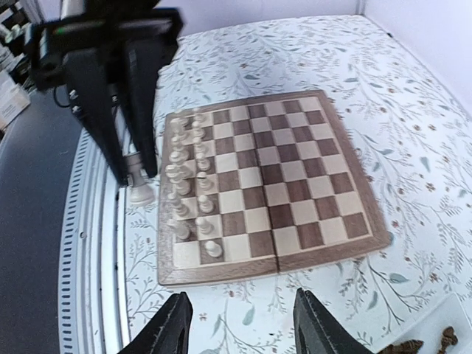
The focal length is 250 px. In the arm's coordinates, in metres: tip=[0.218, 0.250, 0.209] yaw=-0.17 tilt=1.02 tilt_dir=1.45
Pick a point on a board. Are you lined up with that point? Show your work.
Board: at (290, 195)
Spot straight below the gripper: (257, 315)
Offset right in the image ≈ 0.050 m
Offset up in the image ≈ 0.142 m
Image right, in the arm's axes = (cos(yaw), sin(yaw)) = (cos(-0.17), sin(-0.17)) = (0.986, -0.169)
Image up, in the arm's axes = (-sin(yaw), cos(yaw)) = (0.169, 0.986)
Move = offset right × image right + offset up × image up = 0.050 × (0.986, -0.169) + 0.142 × (0.169, 0.986) = (0.073, 0.132) m
Target = tip + move = (0.218, 0.250) + (0.073, 0.132) = (0.291, 0.382) m
Distance to move = √(0.073² + 0.132²) = 0.151 m
Lined up (within 0.02 m)? 0.151 ≥ 0.02, so no
